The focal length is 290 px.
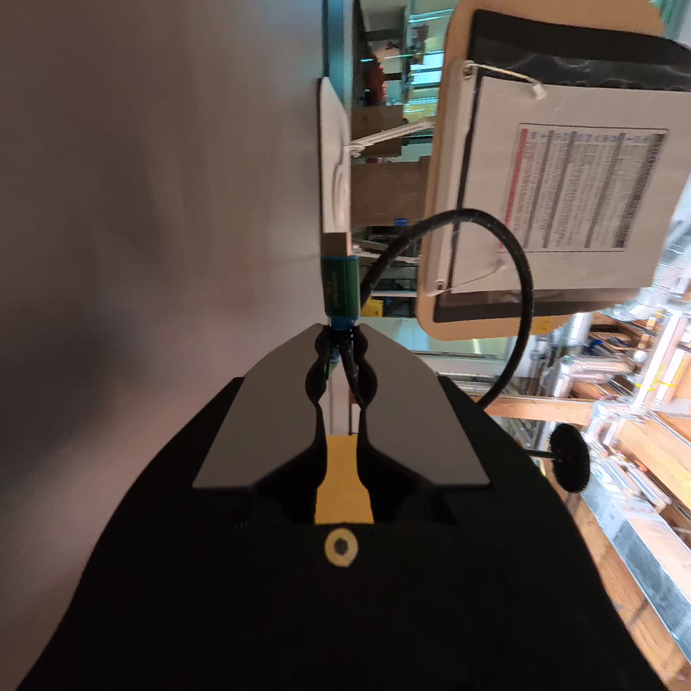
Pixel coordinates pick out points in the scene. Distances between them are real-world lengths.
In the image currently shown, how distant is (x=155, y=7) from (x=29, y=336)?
0.415ft

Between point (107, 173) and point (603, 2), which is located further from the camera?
point (603, 2)

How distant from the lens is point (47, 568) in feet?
0.280

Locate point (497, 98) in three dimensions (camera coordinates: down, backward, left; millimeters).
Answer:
(-239, -281, -147)

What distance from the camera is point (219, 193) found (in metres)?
0.152

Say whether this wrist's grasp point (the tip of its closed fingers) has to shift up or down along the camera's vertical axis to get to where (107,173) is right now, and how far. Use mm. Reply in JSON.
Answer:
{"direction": "up", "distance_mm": 49}

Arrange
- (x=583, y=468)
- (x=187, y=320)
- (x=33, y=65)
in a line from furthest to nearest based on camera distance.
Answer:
1. (x=583, y=468)
2. (x=187, y=320)
3. (x=33, y=65)

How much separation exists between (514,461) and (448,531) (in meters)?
0.028

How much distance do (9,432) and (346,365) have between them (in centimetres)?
10.9

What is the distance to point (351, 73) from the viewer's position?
43.2 cm

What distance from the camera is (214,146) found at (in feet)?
0.472

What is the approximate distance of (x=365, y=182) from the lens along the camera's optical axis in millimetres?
2743

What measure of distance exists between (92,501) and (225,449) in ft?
0.218

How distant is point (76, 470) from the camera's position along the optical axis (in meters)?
0.091

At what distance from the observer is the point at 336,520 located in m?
0.230

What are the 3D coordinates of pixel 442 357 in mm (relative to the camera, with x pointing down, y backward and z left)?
(182, -4247, -1421)

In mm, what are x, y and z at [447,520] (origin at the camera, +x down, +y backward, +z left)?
(36, -60, -21)

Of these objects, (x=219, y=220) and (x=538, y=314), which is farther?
(x=538, y=314)

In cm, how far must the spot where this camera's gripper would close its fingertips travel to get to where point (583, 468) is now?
212.9

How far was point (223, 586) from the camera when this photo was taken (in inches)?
1.80

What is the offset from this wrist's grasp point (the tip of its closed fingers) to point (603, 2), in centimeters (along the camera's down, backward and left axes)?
(-31.2, -12.4, -24.1)

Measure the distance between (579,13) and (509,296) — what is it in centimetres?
26.5

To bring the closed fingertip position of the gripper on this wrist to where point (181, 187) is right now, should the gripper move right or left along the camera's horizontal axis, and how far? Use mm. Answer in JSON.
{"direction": "left", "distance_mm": 69}

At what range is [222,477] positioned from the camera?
0.066 m

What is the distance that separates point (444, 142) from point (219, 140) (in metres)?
0.228

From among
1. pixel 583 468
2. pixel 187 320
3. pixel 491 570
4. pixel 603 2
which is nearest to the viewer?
pixel 491 570

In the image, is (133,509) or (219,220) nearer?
(133,509)
